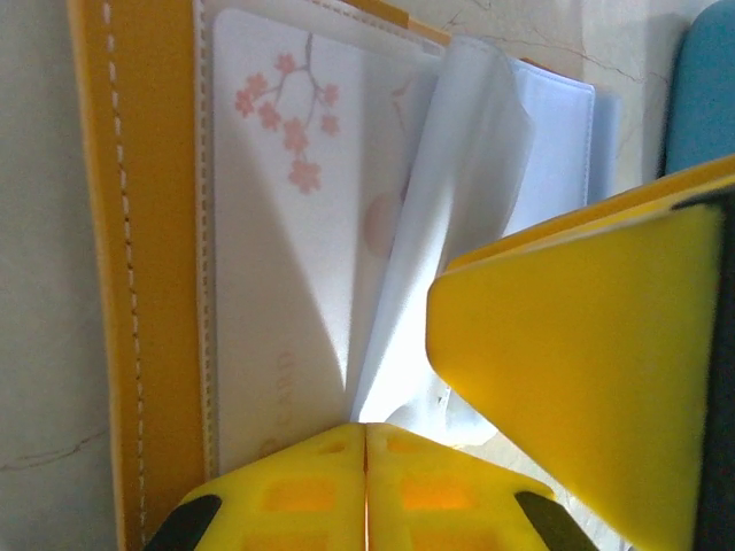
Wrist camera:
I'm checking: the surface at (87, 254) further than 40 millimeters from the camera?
yep
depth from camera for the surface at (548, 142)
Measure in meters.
0.13 meters
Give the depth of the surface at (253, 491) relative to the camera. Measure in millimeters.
64 millimeters
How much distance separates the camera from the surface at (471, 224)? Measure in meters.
0.10 meters
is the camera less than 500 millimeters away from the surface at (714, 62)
yep
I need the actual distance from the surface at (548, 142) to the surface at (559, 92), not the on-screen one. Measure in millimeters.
14 millimeters
